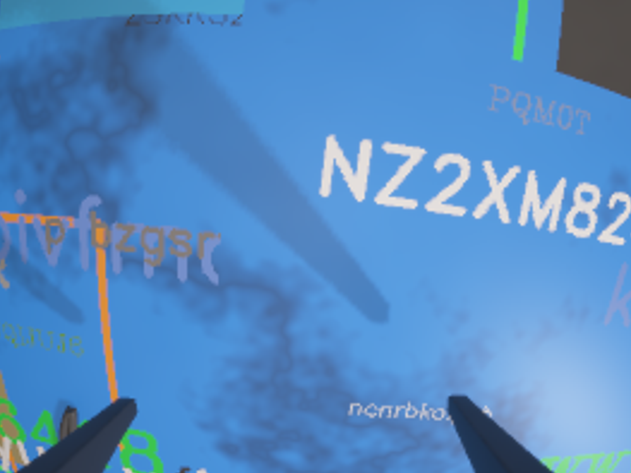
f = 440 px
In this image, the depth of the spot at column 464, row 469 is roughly 0.150 metres.
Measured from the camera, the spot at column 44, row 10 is 0.109 metres away.
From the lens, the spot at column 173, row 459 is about 0.150 metres away.
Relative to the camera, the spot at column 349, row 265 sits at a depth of 0.129 metres.
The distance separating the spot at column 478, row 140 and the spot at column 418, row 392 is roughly 0.085 metres.
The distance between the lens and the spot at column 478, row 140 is 0.120 metres.
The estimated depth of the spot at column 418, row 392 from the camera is 0.141 metres.
